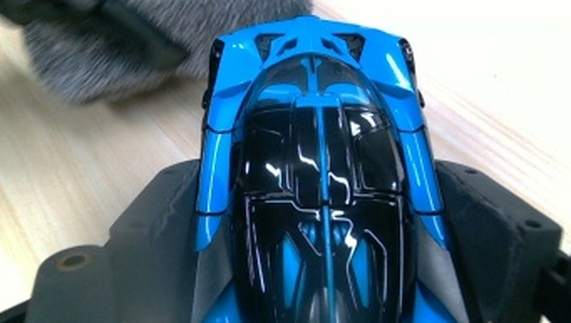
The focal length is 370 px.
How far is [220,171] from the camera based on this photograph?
79 millimetres

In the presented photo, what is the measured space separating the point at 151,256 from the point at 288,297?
0.084 feet

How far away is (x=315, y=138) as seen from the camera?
2.99 inches

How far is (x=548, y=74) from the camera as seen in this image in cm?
19.9

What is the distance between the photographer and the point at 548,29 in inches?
8.51

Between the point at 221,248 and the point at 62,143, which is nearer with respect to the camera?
the point at 221,248

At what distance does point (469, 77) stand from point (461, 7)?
0.061 metres

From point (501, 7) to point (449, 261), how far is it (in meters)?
0.221

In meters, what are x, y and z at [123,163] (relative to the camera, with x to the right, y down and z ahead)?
(-0.085, 0.001, 0.190)

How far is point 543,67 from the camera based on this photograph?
0.660ft

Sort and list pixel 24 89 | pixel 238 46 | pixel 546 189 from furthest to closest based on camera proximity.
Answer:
pixel 24 89
pixel 546 189
pixel 238 46

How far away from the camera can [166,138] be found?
196 mm

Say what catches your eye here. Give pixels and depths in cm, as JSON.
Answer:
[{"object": "car", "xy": [322, 188], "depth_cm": 7.2}, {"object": "cloth", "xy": [180, 12], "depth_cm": 15.9}]

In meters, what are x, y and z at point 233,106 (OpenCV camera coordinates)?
(-0.012, -0.013, 0.085)

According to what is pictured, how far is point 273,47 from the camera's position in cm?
9.1

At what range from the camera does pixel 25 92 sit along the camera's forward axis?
8.78 inches

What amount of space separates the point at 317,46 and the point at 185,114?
13.1 centimetres
